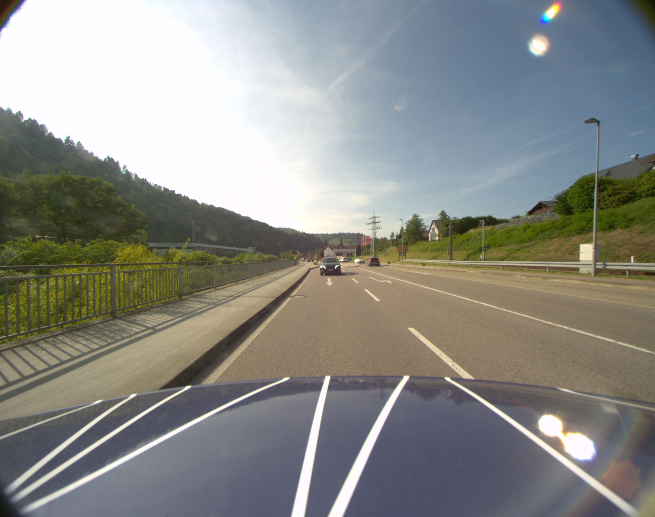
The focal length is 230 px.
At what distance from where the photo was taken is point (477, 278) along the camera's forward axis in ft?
50.4

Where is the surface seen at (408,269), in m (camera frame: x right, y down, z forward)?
(9.28, 1.23, 26.50)

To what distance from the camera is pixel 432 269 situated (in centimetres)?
2419

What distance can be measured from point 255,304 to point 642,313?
35.1ft

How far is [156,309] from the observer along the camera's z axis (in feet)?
25.1

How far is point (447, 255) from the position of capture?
5430 centimetres

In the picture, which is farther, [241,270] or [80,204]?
[80,204]

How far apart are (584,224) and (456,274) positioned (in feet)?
67.3

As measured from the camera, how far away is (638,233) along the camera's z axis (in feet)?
64.0

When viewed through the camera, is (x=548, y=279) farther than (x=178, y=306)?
Yes

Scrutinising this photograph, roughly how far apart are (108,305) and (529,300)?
477 inches

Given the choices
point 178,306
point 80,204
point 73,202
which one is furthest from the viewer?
point 80,204

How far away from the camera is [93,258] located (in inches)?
1509

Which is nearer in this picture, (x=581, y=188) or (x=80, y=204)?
(x=581, y=188)

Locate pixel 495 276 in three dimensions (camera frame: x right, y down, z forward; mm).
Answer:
(11661, 1228, 16034)

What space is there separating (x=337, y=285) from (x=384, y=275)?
21.7 ft

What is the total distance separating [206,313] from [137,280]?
228 centimetres

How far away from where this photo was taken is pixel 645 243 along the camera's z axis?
18.4m

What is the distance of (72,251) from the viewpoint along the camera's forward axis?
1433 inches

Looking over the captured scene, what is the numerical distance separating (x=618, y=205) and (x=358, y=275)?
30984 millimetres

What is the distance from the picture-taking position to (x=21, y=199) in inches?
1966

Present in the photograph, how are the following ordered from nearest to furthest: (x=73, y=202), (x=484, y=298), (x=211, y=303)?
1. (x=211, y=303)
2. (x=484, y=298)
3. (x=73, y=202)

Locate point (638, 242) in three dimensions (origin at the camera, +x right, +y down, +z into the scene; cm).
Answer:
(2533, -130, 1888)
